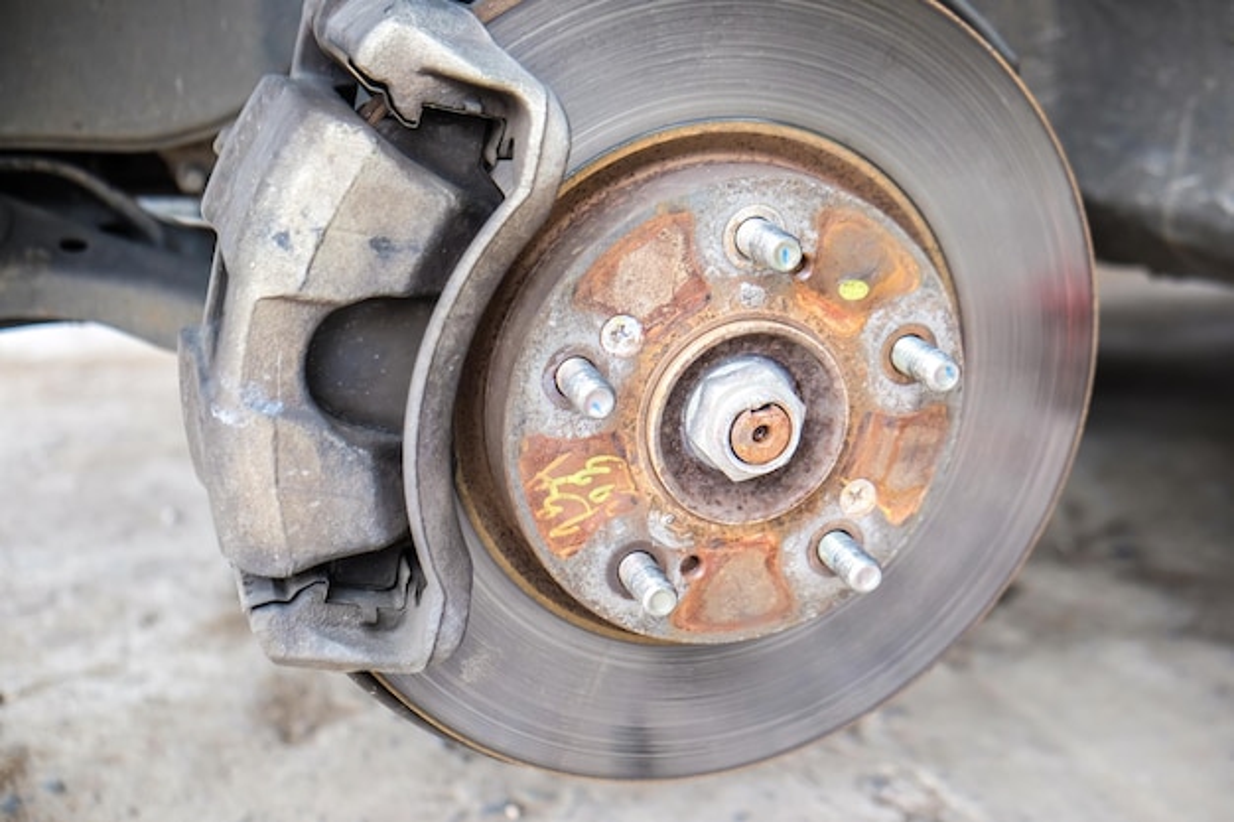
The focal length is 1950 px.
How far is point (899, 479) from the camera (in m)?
0.639
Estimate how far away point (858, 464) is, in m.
0.631
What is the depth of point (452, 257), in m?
0.579
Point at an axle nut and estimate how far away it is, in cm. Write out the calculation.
Location: (746, 418)
Opposite edges: (728, 478), (761, 357)
Span in pixels = √((761 - 728)² + (478 - 357)²) = 125 px
Real span ≈ 3.8 cm
Distance = focal length × real span / span in pixels = 1950 × 3.8 / 125 = 59.3 cm
